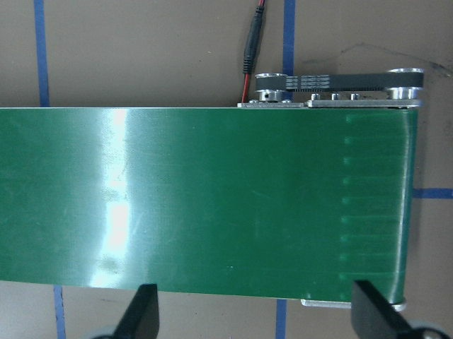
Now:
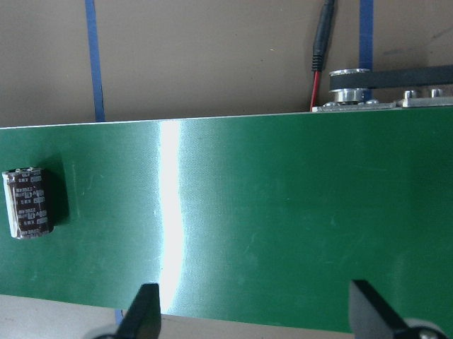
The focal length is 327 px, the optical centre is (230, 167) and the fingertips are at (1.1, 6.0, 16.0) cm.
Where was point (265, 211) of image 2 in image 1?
[197, 195]
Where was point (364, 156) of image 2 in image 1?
[279, 146]
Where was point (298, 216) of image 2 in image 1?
[224, 199]
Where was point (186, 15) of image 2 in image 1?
[132, 14]
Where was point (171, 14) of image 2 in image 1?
[118, 12]
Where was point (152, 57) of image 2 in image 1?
[99, 50]
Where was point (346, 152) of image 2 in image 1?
[265, 142]
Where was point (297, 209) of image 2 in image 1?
[224, 192]
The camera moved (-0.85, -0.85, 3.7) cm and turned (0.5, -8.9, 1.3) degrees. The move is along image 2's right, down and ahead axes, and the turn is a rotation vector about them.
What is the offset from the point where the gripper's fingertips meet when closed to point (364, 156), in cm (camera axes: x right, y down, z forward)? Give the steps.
In image 1: (279, 146)
Lens distortion: small
Without the rotation = (279, 146) rotated by (-0.5, 8.9, -1.3) degrees = (332, 146)
Shift in x = 332 - 364 = -32 px
Pixels from centre = 332 - 230 = 102 px
Depth = (focal length * move right - pixels from centre * move ahead) / shift = (327 * (-0.85) - 102 * 3.7) / (-32) = (-277.95 - 377.4) / (-32) = -655.35 / (-32) = 20.5 cm
Right of the camera = (x - centre x) * depth / focal length = (364 - 230) * 20.5 / 327 = 8.4 cm
Down from the camera = (y - centre y) * depth / focal length = (156 - 167) * 20.5 / 327 = -0.7 cm
Offset = (right, down, depth) - fingertips = (8.4, -0.7, 20.5) - (1.1, 6.0, 16.0) = (7.3, -6.7, 4.5) cm
Would the fingertips close on that exact spot? no
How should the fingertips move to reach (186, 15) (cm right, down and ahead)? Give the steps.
In image 1: (132, 14)
Lens distortion: small
Without the rotation = (132, 14) rotated by (-0.5, 8.9, -1.3) degrees = (182, 24)
Shift in y = 24 - 15 = 9 px, too small to triangulate
Estimated depth: about 28.8 cm
Right of the camera = (x - centre x) * depth / focal length = (186 - 230) * 28.8 / 327 = -3.9 cm
Down from the camera = (y - centre y) * depth / focal length = (15 - 167) * 28.8 / 327 = -13.4 cm
Offset = (right, down, depth) - fingertips = (-3.9, -13.4, 28.8) - (1.1, 6.0, 16.0) = (-5.0, -19.4, 12.8) cm
Would the fingertips close on that exact spot? no
